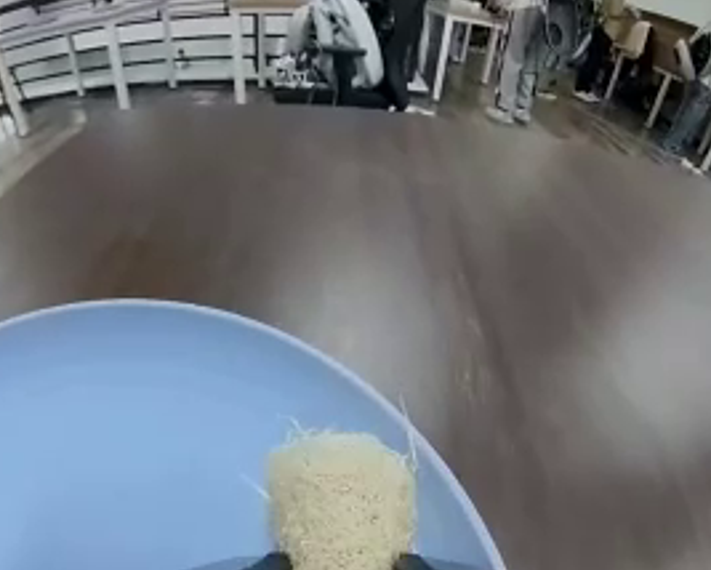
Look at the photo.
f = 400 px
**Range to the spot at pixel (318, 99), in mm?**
Approx. 1568 millimetres.

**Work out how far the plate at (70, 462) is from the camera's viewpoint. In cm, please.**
Approx. 12 centimetres.

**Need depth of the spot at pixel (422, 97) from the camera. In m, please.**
Approx. 3.23 metres.

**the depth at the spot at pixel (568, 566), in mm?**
Approx. 110 millimetres.

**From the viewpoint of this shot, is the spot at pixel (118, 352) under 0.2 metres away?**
Yes.

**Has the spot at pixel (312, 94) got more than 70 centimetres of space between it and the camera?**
Yes.

